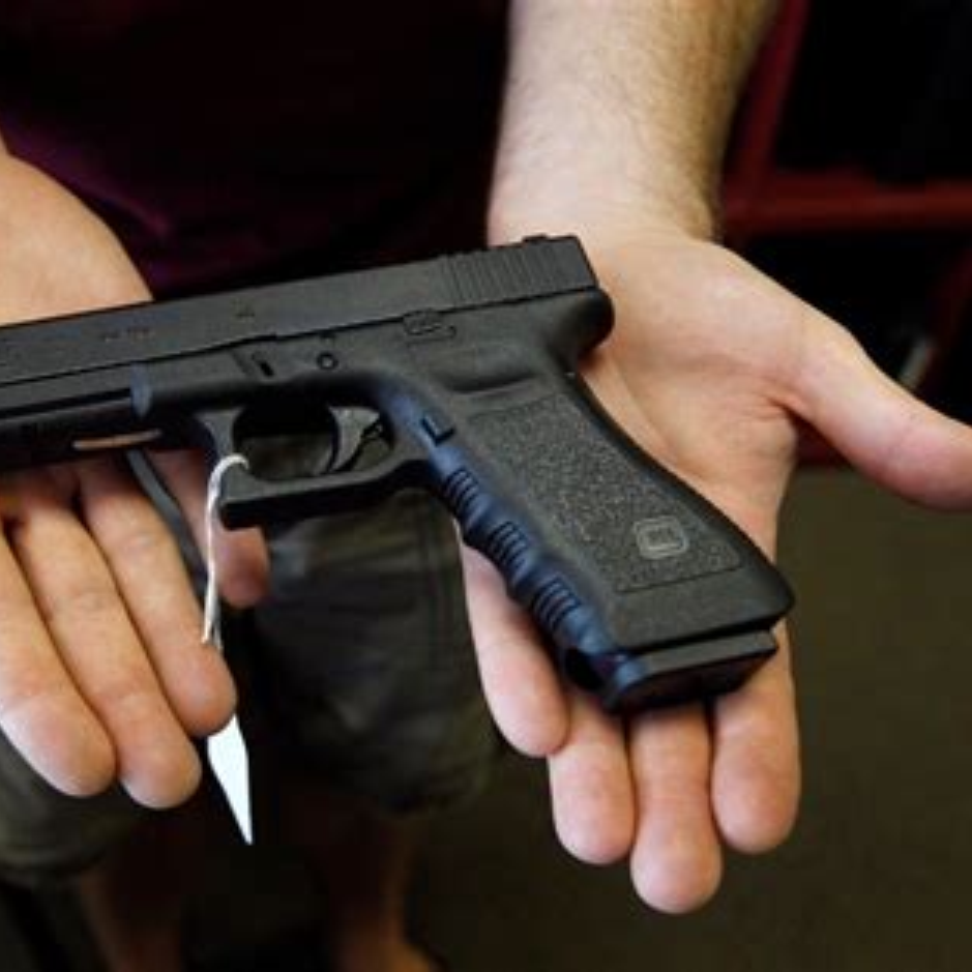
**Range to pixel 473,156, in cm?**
68.7 cm

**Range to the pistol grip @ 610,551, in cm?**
50.3 cm

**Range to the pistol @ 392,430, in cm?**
54.8 cm

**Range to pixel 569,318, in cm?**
55.1 cm

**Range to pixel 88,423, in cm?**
53.7 cm

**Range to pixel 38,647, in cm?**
50.9 cm

